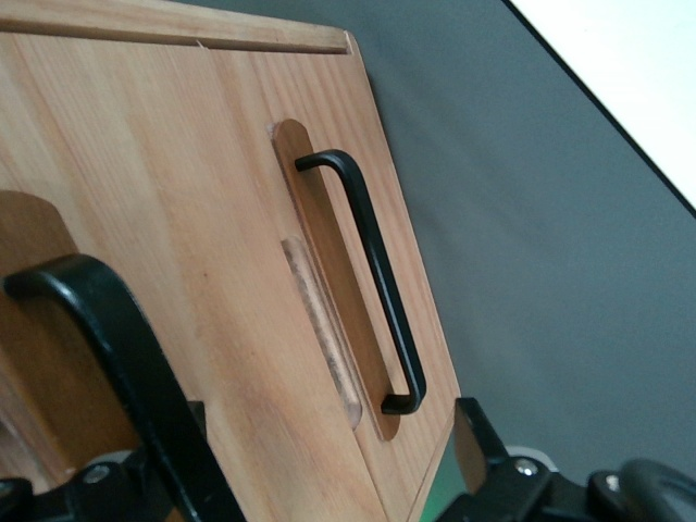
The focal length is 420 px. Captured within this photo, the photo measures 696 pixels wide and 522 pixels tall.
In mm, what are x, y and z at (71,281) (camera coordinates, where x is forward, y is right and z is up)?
(103, -70, -5)

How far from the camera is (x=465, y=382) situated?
39.5cm

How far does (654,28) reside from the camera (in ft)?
0.780

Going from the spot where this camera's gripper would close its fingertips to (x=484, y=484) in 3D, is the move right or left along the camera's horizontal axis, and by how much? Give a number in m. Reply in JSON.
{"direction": "right", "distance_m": 0.038}

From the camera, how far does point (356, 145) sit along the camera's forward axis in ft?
0.957

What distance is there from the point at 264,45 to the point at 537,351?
30.6cm

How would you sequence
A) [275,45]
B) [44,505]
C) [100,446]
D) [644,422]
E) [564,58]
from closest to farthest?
[44,505]
[100,446]
[275,45]
[564,58]
[644,422]

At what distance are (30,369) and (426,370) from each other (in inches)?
10.96

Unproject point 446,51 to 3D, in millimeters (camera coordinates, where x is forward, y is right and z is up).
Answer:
(293, 65, 148)

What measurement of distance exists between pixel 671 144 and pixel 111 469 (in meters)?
0.320

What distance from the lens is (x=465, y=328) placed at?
37.2cm

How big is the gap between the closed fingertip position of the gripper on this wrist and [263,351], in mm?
53

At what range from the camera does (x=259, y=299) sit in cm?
19.8

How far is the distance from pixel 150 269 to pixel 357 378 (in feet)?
0.477

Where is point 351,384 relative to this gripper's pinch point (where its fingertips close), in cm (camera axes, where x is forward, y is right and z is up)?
(9.6, 0.9, -2.0)

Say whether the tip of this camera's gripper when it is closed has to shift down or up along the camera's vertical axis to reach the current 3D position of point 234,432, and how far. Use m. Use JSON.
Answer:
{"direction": "down", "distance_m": 0.019}

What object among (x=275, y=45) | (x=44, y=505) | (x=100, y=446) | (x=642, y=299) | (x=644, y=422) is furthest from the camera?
(x=644, y=422)

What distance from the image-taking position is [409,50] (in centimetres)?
30.4

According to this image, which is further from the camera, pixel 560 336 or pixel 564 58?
pixel 560 336

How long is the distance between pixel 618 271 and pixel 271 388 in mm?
253

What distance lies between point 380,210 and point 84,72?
205 mm

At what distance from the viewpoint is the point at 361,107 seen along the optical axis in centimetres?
30.7

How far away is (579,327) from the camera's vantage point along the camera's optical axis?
0.325 m

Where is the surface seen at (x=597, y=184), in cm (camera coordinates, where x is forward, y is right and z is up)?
(28.1, 16.5, 5.2)

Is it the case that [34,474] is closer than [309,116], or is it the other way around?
[34,474]

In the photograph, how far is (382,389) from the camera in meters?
0.272

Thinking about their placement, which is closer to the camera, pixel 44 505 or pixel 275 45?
pixel 44 505
